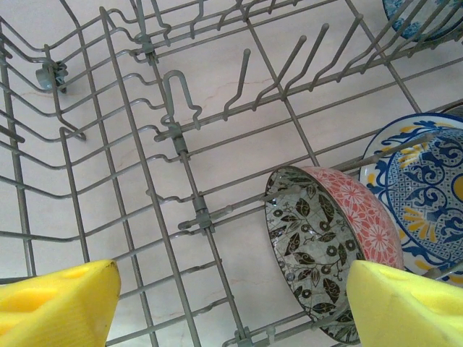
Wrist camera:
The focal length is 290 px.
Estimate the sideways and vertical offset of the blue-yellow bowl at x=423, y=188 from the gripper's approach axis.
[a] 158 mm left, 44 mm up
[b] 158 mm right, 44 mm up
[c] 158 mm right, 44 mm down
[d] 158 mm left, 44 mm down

[c]

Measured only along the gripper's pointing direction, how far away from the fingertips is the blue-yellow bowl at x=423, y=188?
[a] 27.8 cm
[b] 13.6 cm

[b]

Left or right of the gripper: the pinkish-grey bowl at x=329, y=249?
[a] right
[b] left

[a]

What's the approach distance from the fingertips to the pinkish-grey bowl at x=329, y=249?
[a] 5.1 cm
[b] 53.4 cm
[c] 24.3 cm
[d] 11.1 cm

[d]

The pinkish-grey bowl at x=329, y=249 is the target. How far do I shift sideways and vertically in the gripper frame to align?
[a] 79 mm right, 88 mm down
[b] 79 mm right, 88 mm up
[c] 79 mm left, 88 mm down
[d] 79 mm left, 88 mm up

[a]

